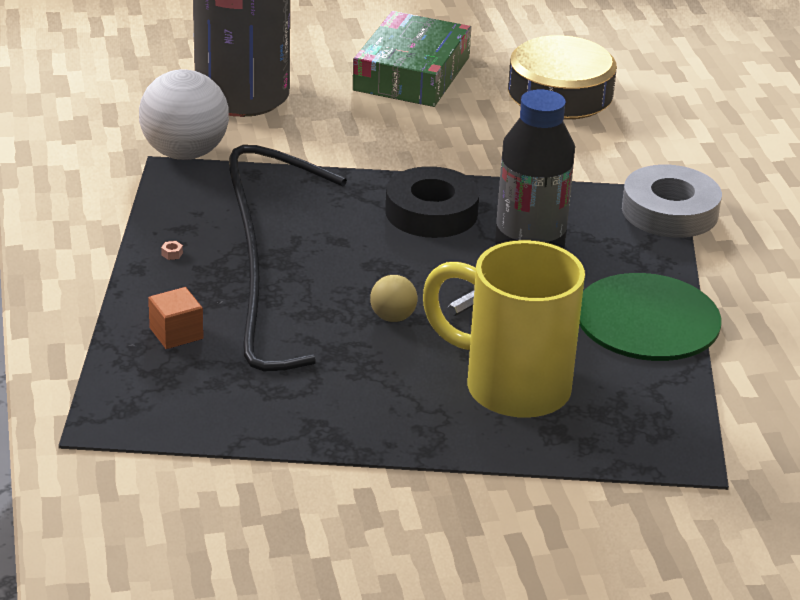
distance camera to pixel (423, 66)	1.52 metres.
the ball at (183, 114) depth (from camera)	1.39 metres.
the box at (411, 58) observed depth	1.53 metres.
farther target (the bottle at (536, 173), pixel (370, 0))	Pixel (370, 0).
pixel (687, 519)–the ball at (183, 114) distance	0.50 metres.
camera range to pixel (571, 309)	1.16 metres.
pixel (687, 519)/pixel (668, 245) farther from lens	Pixel (668, 245).
